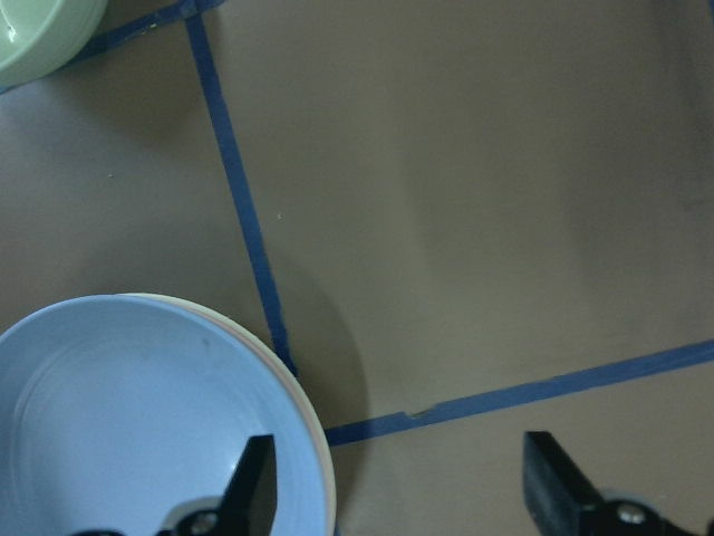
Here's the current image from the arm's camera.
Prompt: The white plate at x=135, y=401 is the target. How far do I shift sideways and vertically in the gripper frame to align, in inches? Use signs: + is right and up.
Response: -5.3, -1.1

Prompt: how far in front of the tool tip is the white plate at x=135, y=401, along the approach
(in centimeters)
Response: 12.1

